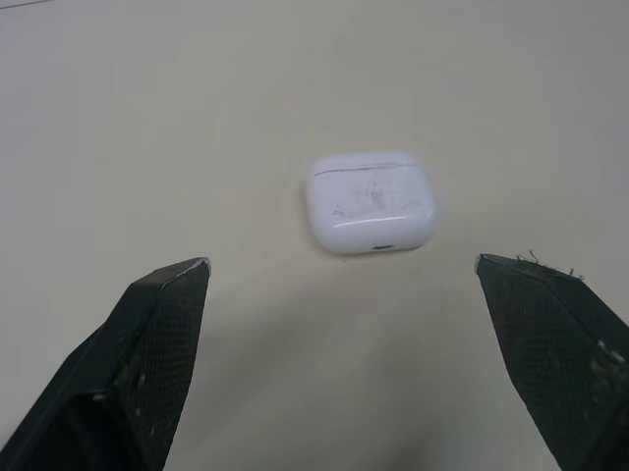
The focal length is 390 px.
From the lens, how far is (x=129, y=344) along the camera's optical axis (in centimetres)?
6.1

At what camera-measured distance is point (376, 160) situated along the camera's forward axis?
6.01 inches

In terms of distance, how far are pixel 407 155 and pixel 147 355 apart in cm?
12.3

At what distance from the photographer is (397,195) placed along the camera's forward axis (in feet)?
0.472

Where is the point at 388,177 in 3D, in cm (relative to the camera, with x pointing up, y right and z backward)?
(2.3, 2.8, -14.8)

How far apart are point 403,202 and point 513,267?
0.201ft

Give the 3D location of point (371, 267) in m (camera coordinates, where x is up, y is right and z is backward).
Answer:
(-0.012, 0.022, -0.152)

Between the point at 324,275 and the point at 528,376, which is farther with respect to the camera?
the point at 324,275

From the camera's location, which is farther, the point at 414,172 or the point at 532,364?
the point at 414,172

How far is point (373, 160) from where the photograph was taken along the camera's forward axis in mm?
153

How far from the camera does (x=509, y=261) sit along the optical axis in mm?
91

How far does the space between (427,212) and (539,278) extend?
0.068 meters

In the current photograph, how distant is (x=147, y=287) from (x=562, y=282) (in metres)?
0.079

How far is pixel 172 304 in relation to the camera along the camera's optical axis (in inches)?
2.96

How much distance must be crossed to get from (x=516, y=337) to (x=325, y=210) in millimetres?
77

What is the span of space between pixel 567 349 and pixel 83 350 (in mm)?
81

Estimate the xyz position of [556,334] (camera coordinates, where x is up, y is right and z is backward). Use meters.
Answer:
(-0.018, 0.043, -0.069)

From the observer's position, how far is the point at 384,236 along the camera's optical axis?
139 millimetres

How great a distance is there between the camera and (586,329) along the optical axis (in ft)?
0.204

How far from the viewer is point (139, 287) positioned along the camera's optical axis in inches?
2.87
